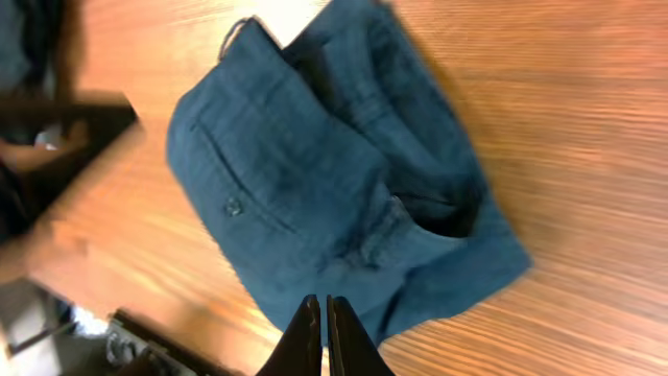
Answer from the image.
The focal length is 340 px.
Is pixel (381, 346) less than 0.59 meters from the camera? (yes/no)
yes
Tell me which of pixel (578, 260) and pixel (29, 56) sits nearer to the lens.
pixel (578, 260)
Which is closer to the camera if you compare pixel (407, 325) and pixel (125, 307)?
pixel (407, 325)
